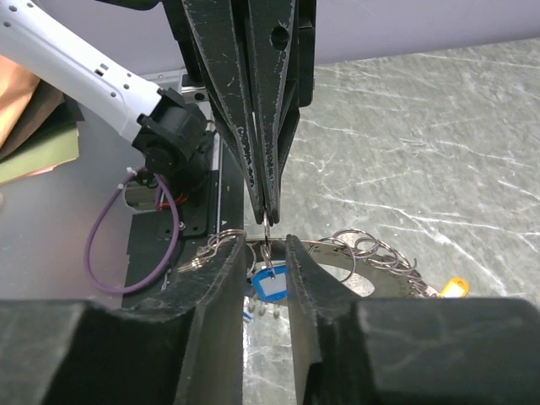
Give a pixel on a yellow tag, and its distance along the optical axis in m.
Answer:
(456, 287), 0.389 m

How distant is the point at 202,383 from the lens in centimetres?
7.1

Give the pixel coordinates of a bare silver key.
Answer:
(190, 263)

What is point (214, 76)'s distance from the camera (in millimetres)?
141

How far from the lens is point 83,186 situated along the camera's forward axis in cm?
53.8

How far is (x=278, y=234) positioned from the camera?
45.6 centimetres

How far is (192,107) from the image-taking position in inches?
16.66

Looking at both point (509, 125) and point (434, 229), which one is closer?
point (434, 229)

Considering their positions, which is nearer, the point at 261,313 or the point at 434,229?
the point at 261,313

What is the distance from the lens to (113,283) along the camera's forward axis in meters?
0.440

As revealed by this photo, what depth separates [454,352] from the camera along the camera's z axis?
0.100 ft

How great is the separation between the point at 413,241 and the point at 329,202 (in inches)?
4.87

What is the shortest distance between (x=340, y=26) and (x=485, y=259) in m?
0.474

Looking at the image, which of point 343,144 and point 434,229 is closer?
point 434,229

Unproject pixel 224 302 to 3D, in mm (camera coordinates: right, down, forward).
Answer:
(-15, 29, 94)

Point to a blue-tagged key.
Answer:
(270,283)

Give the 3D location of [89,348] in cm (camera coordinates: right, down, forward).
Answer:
(-2.0, 1.6, 3.5)

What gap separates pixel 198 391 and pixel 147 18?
2.209 ft

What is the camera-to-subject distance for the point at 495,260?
1.328 feet

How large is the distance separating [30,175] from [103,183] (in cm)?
14.5
